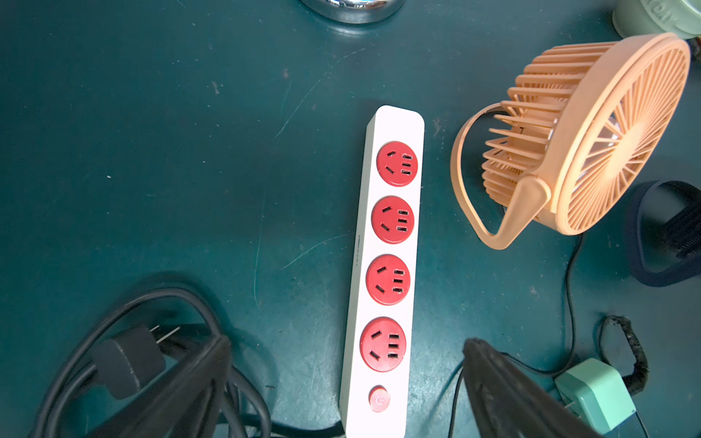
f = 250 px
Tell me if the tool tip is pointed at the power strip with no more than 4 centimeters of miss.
no
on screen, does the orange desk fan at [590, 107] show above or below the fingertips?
above
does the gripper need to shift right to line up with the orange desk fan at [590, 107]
yes
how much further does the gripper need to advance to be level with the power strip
around 7.3 centimeters
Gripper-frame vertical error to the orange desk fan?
7.5 centimeters up
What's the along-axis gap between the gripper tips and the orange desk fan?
around 8.8 centimeters
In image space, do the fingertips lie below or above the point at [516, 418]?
above
